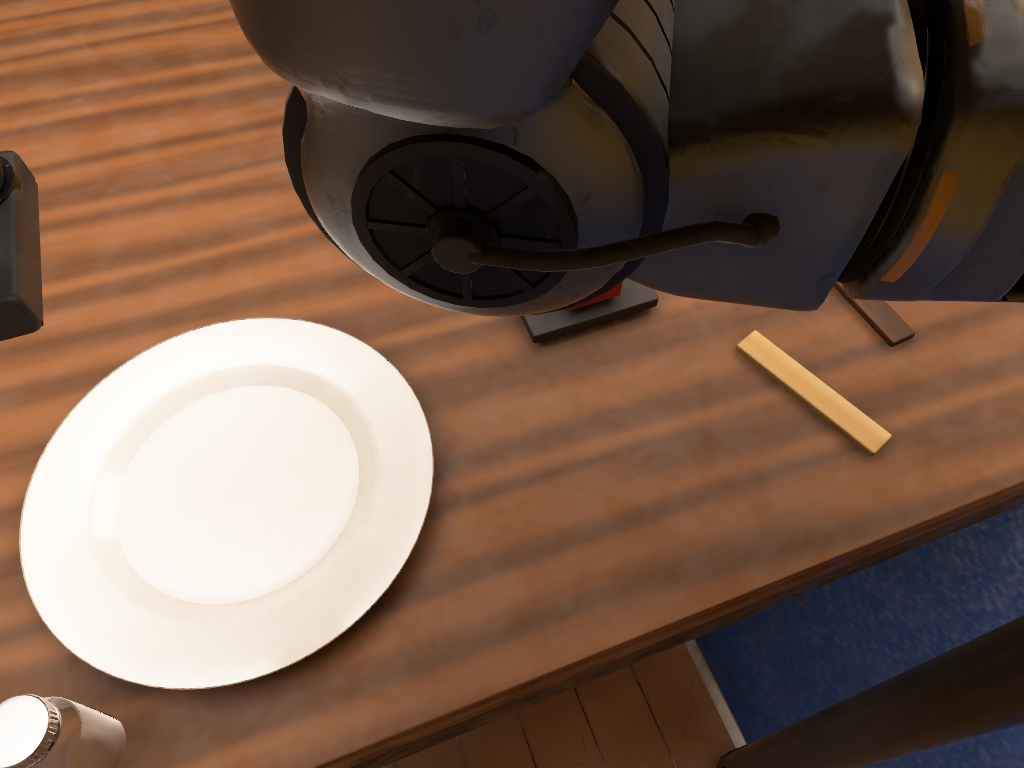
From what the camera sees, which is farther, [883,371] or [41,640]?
[883,371]

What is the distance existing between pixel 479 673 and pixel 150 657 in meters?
0.216

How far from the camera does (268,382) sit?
612 mm

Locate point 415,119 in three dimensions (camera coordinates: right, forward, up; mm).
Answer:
(-23, 172, 62)

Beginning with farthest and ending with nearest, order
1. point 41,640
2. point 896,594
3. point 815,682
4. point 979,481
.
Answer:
point 896,594, point 815,682, point 979,481, point 41,640

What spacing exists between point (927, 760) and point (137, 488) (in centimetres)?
120.7

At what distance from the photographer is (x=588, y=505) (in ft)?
1.839

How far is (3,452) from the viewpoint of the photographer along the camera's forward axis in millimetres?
584

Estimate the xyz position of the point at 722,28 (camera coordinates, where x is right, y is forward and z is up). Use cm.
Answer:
(6.4, 22.3, 10.8)

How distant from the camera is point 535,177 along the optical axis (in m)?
0.194

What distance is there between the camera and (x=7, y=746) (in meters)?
0.388

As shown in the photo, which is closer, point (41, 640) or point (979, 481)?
point (41, 640)

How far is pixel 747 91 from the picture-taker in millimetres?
201

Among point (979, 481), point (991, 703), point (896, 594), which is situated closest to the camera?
point (991, 703)

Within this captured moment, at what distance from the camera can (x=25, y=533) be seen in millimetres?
524

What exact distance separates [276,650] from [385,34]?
431mm

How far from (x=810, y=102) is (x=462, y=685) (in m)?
0.421

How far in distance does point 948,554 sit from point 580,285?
53.80 inches

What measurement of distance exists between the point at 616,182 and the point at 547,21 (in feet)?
0.193

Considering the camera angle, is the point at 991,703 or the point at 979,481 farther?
the point at 979,481

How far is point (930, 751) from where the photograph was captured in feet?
3.757

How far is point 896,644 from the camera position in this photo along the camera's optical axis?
4.045ft

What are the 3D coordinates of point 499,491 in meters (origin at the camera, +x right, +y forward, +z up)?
(-0.010, 0.567, -0.083)
